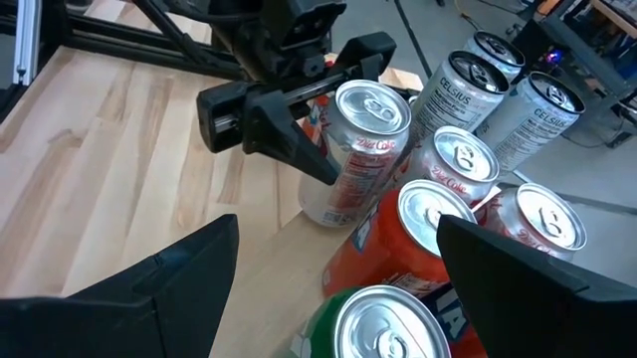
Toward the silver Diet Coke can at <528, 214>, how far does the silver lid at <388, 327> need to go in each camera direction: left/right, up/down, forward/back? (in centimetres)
right by 11.2 cm, up by 3.8 cm, forward by 8.0 cm
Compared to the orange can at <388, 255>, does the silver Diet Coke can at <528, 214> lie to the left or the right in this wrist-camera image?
right
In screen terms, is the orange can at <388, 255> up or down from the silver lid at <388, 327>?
up
